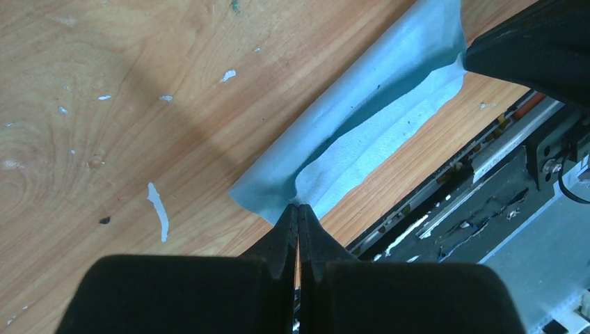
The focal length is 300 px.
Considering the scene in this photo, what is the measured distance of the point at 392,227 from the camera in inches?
9.10

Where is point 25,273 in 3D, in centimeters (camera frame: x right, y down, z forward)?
(-11.9, 4.5, 12.9)

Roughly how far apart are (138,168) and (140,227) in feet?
0.101

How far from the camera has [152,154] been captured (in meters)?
0.126

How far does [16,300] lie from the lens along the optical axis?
0.435 ft

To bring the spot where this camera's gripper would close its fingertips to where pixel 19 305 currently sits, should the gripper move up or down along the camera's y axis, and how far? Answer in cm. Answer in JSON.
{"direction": "down", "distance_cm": 4.2}

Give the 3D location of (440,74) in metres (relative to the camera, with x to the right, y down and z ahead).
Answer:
(0.072, -0.050, 0.154)

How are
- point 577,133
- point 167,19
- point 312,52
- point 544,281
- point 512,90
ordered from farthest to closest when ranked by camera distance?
point 544,281
point 577,133
point 512,90
point 312,52
point 167,19

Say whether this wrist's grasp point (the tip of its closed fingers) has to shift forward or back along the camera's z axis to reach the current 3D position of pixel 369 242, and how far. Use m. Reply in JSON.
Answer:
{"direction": "forward", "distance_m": 0.077}

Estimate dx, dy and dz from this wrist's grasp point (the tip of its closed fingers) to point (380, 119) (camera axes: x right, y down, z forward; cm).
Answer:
(4.2, -4.5, 0.5)

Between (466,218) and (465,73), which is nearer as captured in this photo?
(465,73)

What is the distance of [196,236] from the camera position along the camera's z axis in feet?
0.507

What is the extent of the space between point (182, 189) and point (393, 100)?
0.111m

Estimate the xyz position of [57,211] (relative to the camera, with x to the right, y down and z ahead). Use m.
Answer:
(-0.100, 0.017, 0.122)

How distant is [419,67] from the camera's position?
15.0 centimetres

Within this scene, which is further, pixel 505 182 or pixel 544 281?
pixel 544 281

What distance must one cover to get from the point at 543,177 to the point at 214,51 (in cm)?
28.6

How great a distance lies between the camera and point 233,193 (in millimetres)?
148

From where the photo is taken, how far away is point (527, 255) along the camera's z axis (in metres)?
0.338

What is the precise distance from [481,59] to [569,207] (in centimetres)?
29.3

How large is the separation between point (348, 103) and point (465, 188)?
0.144m

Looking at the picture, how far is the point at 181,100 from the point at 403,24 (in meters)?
0.106

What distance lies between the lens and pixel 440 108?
180 mm

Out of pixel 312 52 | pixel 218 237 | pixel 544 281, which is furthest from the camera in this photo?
pixel 544 281

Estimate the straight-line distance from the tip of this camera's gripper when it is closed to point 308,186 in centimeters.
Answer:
1.2

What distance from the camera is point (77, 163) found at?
0.382ft

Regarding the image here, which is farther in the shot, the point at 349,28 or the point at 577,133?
the point at 577,133
